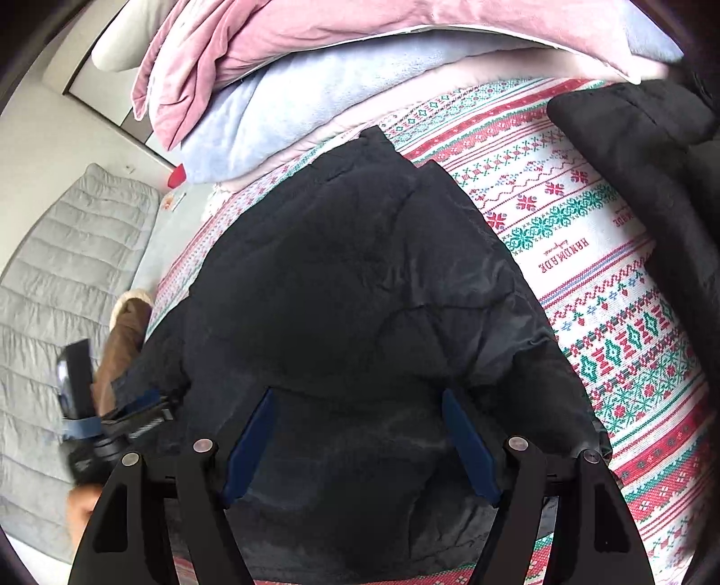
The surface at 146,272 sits 77 cm from the camera.
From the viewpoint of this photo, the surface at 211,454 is 7 cm away.
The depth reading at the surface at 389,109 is 29 cm.
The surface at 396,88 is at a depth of 26 cm.
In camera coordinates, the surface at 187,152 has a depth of 34 cm.
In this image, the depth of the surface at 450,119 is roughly 24 cm.
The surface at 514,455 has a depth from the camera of 7 cm.
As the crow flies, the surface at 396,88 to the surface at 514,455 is 37 cm.
